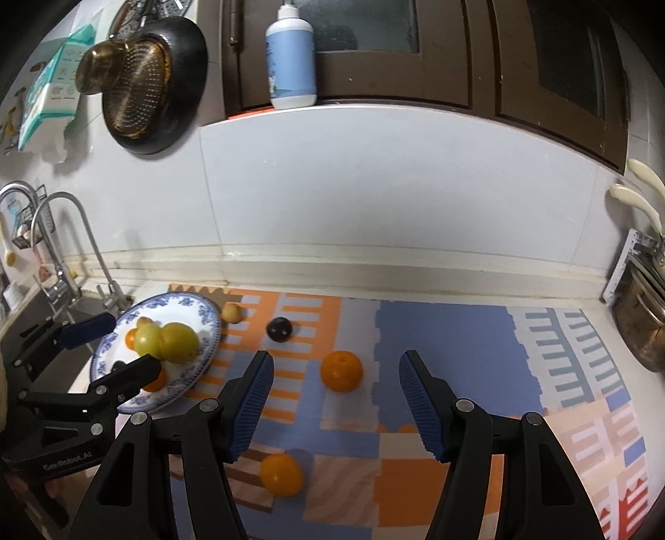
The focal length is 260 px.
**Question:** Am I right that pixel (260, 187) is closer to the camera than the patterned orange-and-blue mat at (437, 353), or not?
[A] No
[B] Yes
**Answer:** A

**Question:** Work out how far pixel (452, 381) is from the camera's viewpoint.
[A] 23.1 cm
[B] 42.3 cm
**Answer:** A

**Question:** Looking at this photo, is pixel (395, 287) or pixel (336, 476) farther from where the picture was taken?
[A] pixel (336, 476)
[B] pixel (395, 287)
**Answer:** B

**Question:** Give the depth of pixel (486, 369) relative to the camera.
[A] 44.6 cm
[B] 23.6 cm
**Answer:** B

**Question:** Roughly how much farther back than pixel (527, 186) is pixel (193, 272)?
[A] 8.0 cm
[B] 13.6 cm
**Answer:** B

